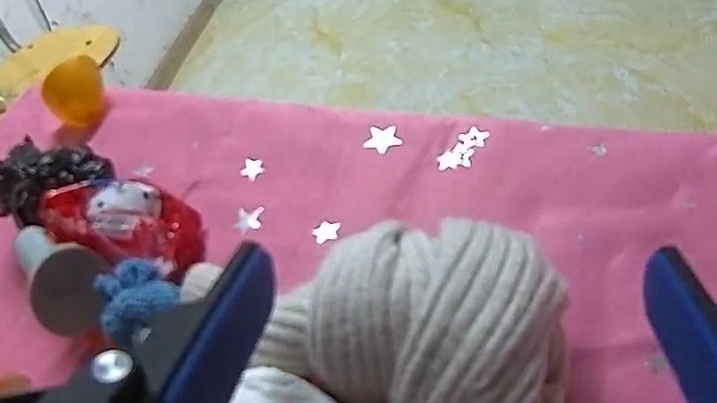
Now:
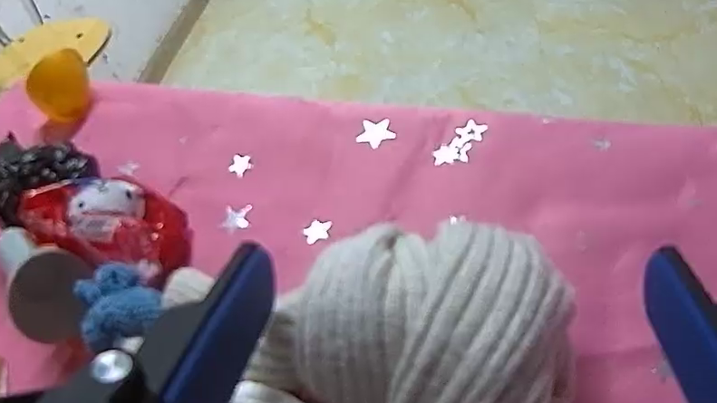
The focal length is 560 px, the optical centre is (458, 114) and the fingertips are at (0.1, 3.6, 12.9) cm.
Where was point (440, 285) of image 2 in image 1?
[442, 276]
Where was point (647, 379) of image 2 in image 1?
[640, 372]
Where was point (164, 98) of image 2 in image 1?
[177, 104]
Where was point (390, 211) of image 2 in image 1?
[395, 212]
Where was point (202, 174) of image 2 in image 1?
[215, 177]
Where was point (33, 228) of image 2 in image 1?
[52, 227]
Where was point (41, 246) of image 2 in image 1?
[61, 244]
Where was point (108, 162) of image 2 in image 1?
[123, 165]
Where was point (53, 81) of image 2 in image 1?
[68, 85]
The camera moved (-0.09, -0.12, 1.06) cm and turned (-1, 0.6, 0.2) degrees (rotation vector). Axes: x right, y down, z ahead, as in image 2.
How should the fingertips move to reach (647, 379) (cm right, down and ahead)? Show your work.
Match in image 1: (640, 372)
Lens distortion: too large to triangulate
Depth by eye ≈ 14.4 cm
Right of the camera ≈ 5.5 cm
Down from the camera ≈ 7.8 cm
Offset = (right, down, depth) - fingertips = (5.5, 7.8, 14.4) - (0.1, 3.6, 12.9) = (5.4, 4.2, 1.5) cm
Between the fingers? no
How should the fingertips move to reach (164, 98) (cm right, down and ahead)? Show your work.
Match in image 1: (177, 104)
Lens distortion: too large to triangulate
Depth by eye ≈ 26.8 cm
Right of the camera ≈ -15.6 cm
Down from the camera ≈ -0.9 cm
Offset = (right, down, depth) - fingertips = (-15.6, -0.9, 26.8) - (0.1, 3.6, 12.9) = (-15.7, -4.5, 13.9) cm
Between the fingers? no
